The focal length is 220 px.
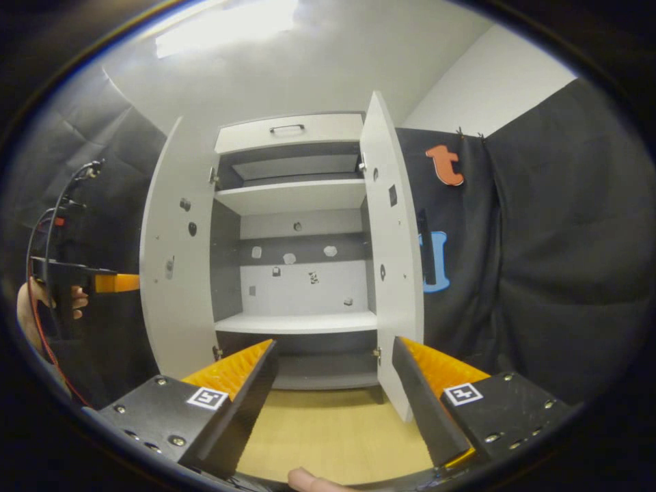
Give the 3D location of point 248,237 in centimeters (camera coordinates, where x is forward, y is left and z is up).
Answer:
(84.0, 32.1, 4.0)

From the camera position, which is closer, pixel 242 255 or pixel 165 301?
pixel 165 301

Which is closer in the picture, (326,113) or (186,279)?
(186,279)

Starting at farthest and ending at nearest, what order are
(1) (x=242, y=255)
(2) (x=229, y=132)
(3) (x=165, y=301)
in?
(1) (x=242, y=255) → (2) (x=229, y=132) → (3) (x=165, y=301)

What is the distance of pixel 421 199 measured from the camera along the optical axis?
879 millimetres

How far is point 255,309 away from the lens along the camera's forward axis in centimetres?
80.7

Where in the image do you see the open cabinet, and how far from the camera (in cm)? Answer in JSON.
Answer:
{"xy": [294, 253], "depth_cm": 83.7}

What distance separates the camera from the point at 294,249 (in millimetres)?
839

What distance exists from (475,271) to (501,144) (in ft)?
2.579

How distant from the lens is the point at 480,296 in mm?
807

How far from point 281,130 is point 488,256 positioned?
3.413ft

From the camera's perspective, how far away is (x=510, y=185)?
74.2 centimetres

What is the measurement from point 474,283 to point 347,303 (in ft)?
1.889

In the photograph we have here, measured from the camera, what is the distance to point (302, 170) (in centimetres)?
79.3

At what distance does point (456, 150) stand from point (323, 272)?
99.2 cm

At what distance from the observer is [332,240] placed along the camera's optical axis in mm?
848

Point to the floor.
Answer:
(333,430)

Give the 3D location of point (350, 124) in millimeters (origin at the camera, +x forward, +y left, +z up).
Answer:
(623, -71, 462)

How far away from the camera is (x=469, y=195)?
0.868 m
